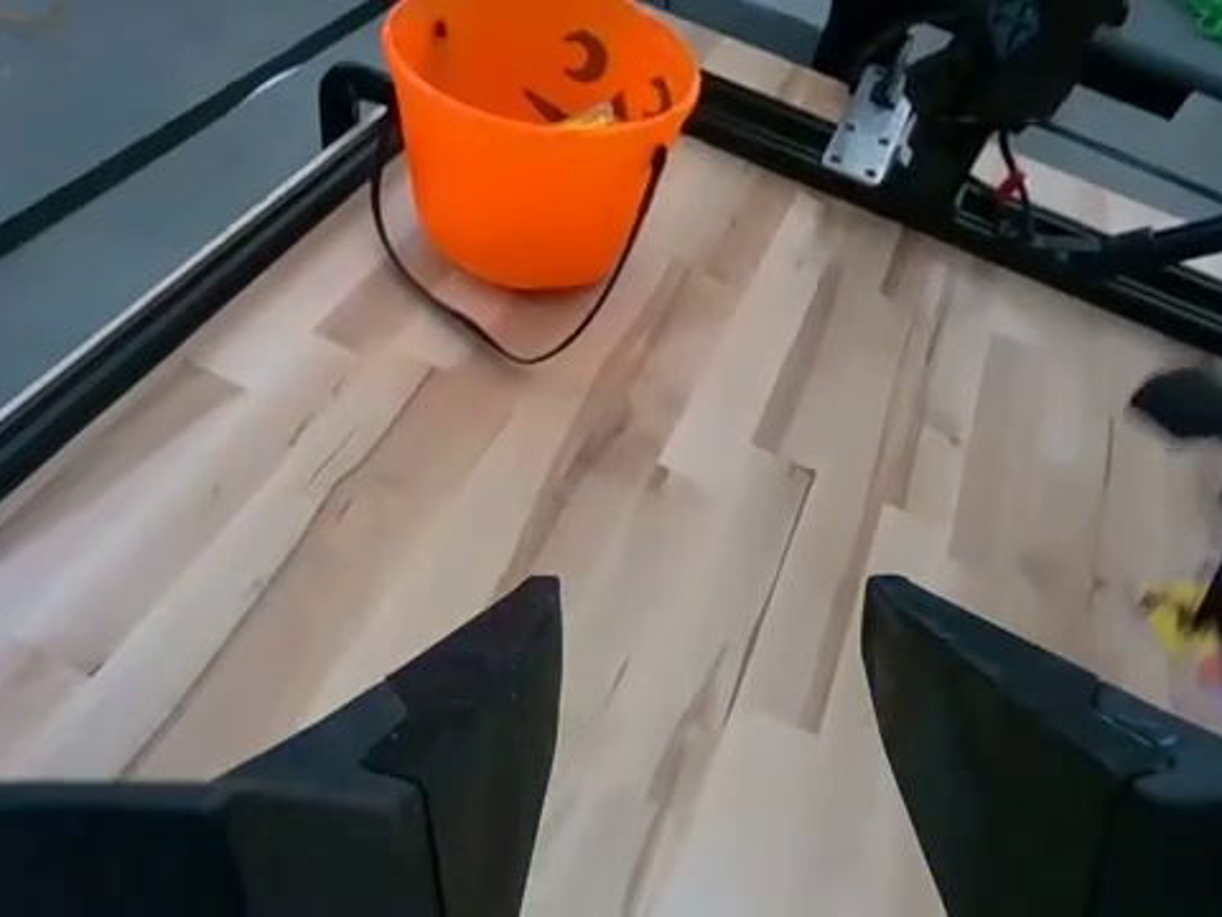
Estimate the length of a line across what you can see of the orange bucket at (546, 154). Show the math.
Real size ≈ 15.3 cm
Edge pixels: (403, 146), (670, 146)
Size in pixels = 670 - 403 = 267 px
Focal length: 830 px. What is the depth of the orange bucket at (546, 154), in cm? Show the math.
Depth = focal length · real size / size in pixels = 830 · 15.3 / 267 = 47.6 cm
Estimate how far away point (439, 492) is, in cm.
44.3
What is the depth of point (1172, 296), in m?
0.656
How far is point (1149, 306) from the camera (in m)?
0.642
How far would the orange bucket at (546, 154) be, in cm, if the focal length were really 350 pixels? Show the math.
Depth = focal length · real size / size in pixels = 350 · 15.3 / 267 = 20.1 cm
